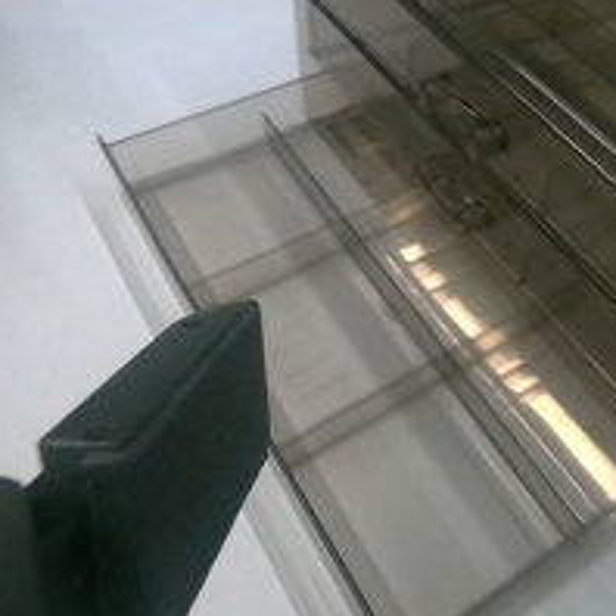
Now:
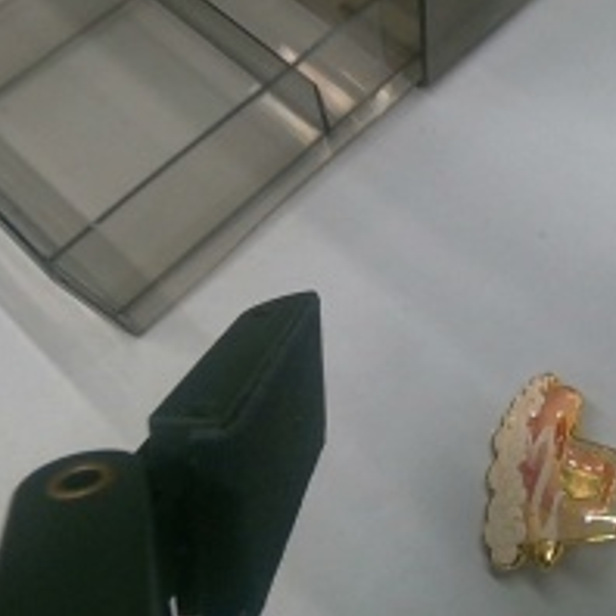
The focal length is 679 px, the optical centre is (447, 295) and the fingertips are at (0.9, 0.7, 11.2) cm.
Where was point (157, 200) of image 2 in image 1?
[435, 571]
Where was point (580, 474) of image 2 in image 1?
out of view
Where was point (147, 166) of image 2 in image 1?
[431, 538]
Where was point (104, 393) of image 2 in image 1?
out of view
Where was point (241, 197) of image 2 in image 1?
[496, 580]
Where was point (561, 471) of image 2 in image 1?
out of view
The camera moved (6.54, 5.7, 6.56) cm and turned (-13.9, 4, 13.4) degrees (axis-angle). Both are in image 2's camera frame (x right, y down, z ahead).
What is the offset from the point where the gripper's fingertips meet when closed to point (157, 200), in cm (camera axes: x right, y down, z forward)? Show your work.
In image 1: (435, 571)
Lens distortion: small
With the camera's turn undone = (435, 571) rotated by (13.9, -4, -13.4) degrees = (432, 396)
Disparity in x = 432 − 157 = 275 px
Pixels from centre = 432 − 447 = -15 px
Depth = (focal length × move right − pixels from centre × move ahead) ÷ disparity = (679 × 6.54 − (-15) × 6.56) ÷ 275 = (4440.66 − (-98.4)) ÷ 275 = 4539.06 ÷ 275 = 16.5 cm
Right of the camera = (x − centre x) × depth ÷ focal length = (157 − 447) × 16.5 ÷ 679 = -7.0 cm
Down from the camera = (y − centre y) × depth ÷ focal length = (200 − 295) × 16.5 ÷ 679 = -2.3 cm
From the fingertips = (right, down, depth) − fingertips = (-7.0, -2.3, 16.5) − (0.9, 0.7, 11.2) = (-7.9, -3.0, 5.3) cm
Between the fingers? no
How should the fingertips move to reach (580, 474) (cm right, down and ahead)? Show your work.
In image 1: out of view, so can't triangulate
Depth by eye ≈ 12.9 cm
Right of the camera = (x − centre x) × depth ÷ focal length = (580 − 447) × 12.9 ÷ 679 = 2.5 cm
Down from the camera = (y − centre y) × depth ÷ focal length = (474 − 295) × 12.9 ÷ 679 = 3.4 cm
From the fingertips = (right, down, depth) − fingertips = (2.5, 3.4, 12.9) − (0.9, 0.7, 11.2) = (1.6, 2.7, 1.7) cm
Between the fingers? no
